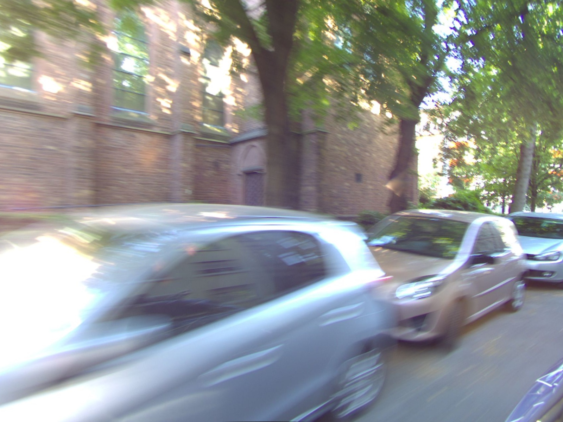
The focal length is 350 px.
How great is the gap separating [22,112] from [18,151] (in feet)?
5.11

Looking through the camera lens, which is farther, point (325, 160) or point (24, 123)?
point (325, 160)

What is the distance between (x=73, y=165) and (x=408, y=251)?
47.3 feet

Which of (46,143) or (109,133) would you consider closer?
(46,143)

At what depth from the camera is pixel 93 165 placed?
15.8m

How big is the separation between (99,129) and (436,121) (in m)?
16.6

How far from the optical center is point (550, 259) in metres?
7.05

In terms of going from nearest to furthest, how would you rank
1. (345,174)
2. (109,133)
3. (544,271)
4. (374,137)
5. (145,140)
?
(544,271) → (109,133) → (145,140) → (345,174) → (374,137)

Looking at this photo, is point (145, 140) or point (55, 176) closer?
point (55, 176)

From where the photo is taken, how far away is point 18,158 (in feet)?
45.7

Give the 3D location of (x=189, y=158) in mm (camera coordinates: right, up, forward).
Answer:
(-4765, 2584, 17787)

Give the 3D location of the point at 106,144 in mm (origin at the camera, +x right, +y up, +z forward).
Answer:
(-8288, 3053, 16195)

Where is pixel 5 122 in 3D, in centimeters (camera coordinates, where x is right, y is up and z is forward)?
(-1112, 344, 1359)

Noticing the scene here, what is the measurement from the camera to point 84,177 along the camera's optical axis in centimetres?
1453

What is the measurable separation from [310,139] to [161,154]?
7.74 metres

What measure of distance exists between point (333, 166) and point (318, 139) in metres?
3.03

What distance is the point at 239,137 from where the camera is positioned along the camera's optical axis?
20.5 meters

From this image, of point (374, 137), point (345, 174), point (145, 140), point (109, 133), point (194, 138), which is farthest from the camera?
point (374, 137)

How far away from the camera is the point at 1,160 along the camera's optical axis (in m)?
13.5

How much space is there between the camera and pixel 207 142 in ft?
65.1

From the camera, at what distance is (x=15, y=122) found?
45.3 feet

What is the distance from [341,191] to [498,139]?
12.3m

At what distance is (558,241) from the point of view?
24.4 feet
